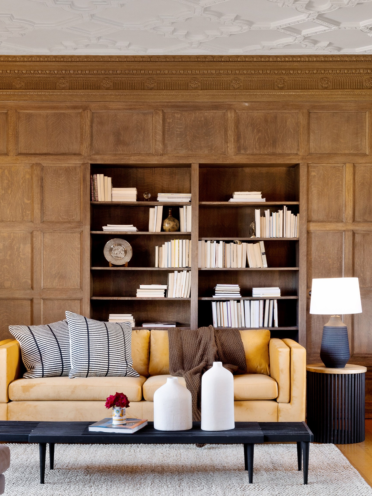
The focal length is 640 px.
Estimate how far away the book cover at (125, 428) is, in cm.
380.7
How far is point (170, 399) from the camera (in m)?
3.811
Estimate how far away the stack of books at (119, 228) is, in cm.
585.2
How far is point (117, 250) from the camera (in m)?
5.953
